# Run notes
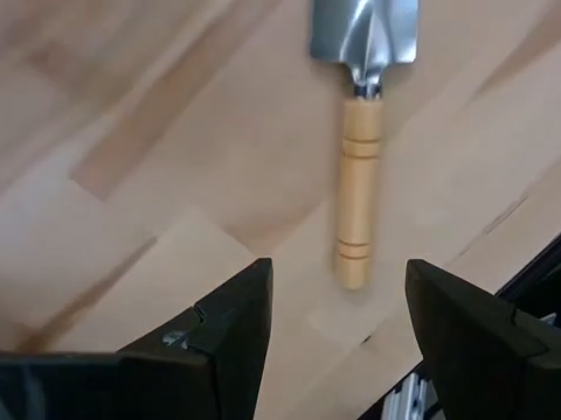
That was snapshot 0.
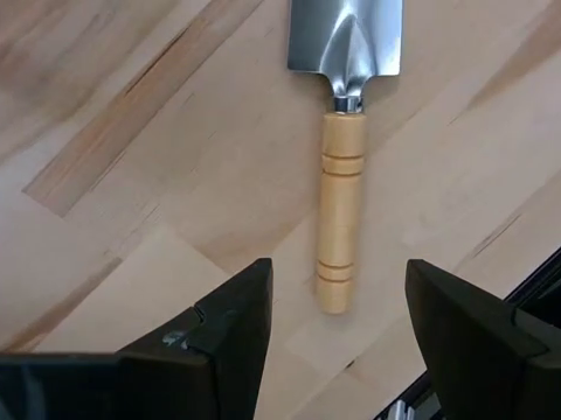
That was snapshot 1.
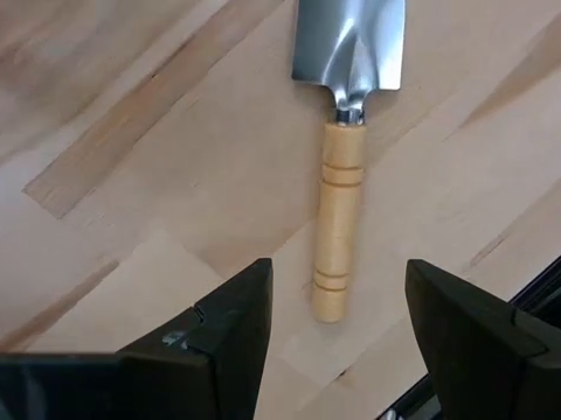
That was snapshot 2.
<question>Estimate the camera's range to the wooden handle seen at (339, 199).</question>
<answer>16.1 cm.</answer>
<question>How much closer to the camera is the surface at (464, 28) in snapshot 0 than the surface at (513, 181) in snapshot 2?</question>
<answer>3.4 cm.</answer>
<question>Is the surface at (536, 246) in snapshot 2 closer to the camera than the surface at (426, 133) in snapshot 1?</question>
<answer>No.</answer>
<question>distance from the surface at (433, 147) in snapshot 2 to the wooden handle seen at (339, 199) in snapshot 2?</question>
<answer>5.9 cm.</answer>
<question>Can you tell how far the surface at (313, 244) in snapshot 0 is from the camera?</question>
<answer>19.2 cm.</answer>
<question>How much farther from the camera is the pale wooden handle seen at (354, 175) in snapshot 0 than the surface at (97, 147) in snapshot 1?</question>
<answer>3.1 cm.</answer>
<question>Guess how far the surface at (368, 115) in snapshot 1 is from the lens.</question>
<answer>16.3 cm.</answer>
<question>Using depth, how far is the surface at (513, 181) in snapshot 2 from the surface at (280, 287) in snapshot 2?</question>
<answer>14.2 cm.</answer>
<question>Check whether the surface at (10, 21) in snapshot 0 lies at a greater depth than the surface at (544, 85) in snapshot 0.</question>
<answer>No.</answer>
